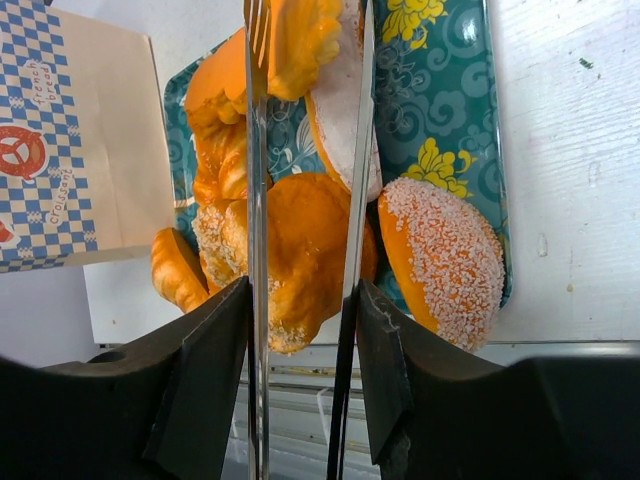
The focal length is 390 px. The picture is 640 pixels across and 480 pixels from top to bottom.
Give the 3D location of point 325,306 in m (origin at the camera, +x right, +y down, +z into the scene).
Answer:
(0.003, 0.039, 0.249)

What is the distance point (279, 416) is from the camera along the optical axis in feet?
1.355

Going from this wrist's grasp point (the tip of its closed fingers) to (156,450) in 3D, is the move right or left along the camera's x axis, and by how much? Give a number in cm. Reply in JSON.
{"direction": "left", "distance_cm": 2.2}

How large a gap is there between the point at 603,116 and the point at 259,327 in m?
0.214

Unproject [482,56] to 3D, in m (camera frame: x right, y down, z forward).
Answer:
(0.102, -0.119, 0.244)

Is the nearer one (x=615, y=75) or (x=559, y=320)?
(x=615, y=75)

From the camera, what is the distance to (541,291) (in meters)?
0.237

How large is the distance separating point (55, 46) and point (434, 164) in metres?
0.438

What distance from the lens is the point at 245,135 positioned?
1.174 ft

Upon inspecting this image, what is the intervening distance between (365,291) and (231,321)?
4.4cm

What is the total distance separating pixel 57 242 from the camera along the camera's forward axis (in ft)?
1.313

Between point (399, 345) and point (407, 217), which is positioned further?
point (407, 217)

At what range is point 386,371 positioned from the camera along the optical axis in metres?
0.084

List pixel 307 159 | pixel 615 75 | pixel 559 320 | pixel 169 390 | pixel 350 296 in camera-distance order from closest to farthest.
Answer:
pixel 169 390 → pixel 350 296 → pixel 615 75 → pixel 559 320 → pixel 307 159

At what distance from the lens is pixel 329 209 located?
25.2 centimetres

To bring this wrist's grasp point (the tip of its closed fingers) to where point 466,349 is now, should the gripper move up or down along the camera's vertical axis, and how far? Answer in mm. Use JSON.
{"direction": "down", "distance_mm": 41}

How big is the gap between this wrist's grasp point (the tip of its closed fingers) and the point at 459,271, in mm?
98

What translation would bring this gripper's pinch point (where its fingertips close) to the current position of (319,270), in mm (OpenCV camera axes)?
(6, -1, 92)

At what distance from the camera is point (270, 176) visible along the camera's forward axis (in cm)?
37.6

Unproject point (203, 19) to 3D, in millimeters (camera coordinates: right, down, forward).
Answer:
(-132, -255, 437)

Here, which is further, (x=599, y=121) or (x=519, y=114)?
(x=519, y=114)

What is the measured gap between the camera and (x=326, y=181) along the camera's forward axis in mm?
268

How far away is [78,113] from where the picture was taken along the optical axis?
0.432 meters

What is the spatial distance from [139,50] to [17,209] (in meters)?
0.257

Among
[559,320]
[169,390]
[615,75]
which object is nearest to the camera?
[169,390]

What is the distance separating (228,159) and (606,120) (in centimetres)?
27.9

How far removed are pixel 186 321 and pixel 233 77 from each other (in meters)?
0.210
